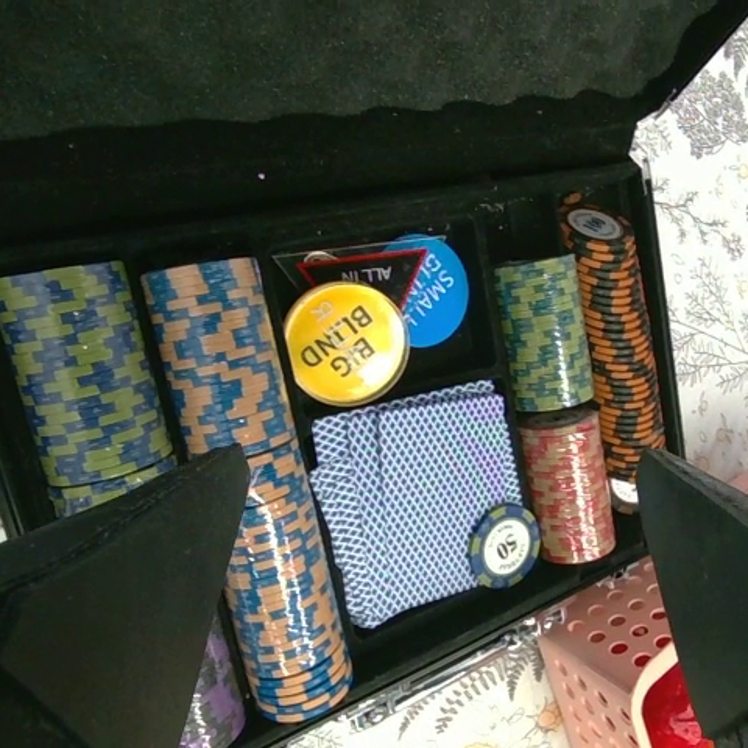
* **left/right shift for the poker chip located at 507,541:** 1.1 in to the right
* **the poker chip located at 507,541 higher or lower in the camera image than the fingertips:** lower
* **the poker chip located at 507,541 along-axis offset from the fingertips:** 2.4 in
